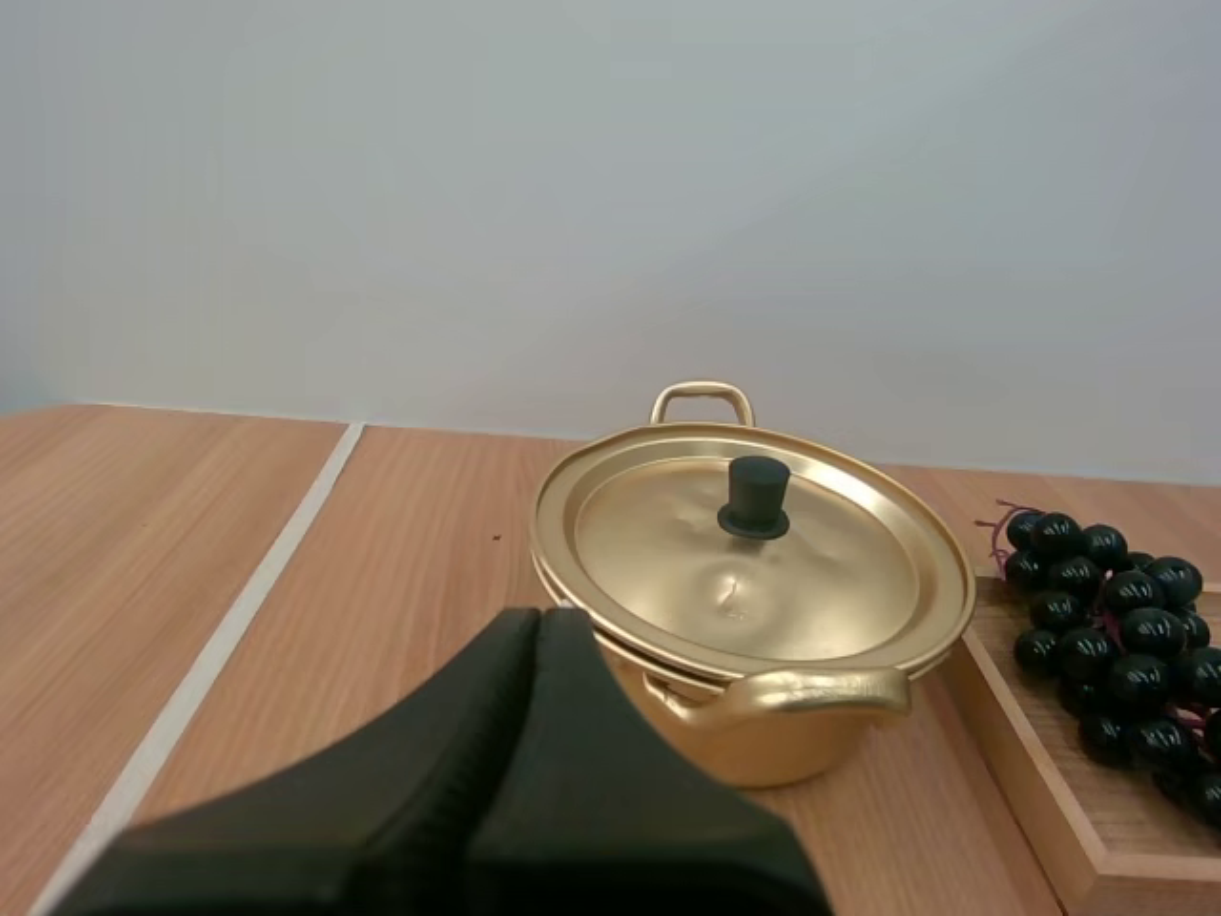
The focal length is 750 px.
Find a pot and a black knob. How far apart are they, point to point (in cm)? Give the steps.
Pot: at (769, 590), depth ≈ 25.6 cm
Black knob: at (752, 514), depth ≈ 27.7 cm
Difference in the image plane ≈ 2.5 cm
Depth difference = 27.7 - 25.6 = 2.1 cm
Total distance = sqrt(difference in the image plane^2 + depth difference^2) = sqrt(2.5^2 + 2.1^2) = 3.3 cm
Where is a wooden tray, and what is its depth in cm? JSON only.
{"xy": [1120, 853], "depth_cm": 25.3}
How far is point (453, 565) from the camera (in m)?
0.371
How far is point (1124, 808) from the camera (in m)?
0.269
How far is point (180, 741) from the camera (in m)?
0.267
